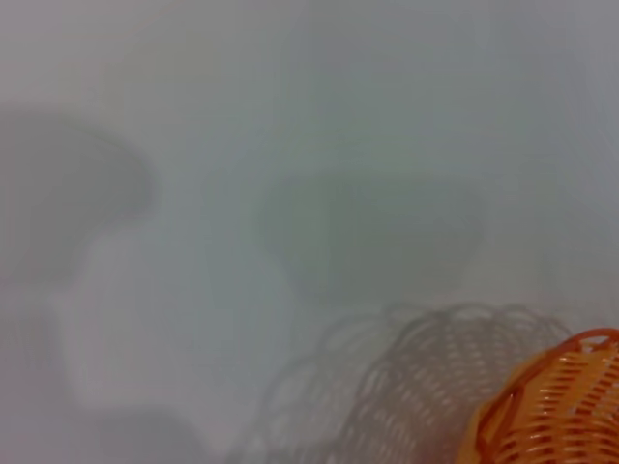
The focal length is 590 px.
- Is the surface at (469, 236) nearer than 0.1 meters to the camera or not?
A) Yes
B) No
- B)
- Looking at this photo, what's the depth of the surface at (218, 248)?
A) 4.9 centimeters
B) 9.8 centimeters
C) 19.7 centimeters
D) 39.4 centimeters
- C)
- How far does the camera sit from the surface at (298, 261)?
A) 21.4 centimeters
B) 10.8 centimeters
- A)
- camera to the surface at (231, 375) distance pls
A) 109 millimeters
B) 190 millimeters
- B)
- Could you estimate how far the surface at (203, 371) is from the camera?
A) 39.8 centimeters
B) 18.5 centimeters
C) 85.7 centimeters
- B)
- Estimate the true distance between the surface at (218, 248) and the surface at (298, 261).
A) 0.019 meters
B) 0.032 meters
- B)
